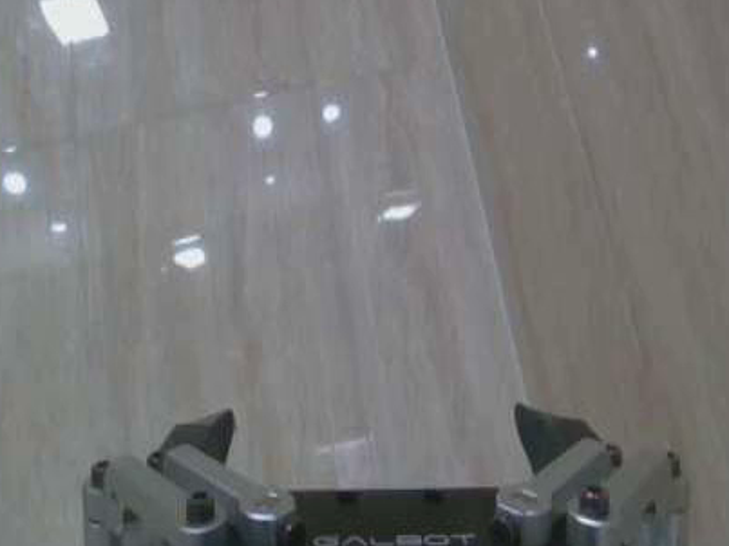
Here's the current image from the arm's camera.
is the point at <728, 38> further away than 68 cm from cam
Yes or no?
No
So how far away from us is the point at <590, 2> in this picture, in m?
It's roughly 0.442 m from the lens.
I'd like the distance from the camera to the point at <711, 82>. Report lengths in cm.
I'd say 33.7 cm.
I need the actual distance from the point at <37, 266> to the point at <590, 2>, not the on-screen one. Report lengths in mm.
Just about 553 mm.
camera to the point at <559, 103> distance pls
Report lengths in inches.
The depth is 20.0 in.
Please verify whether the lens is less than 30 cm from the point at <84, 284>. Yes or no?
No
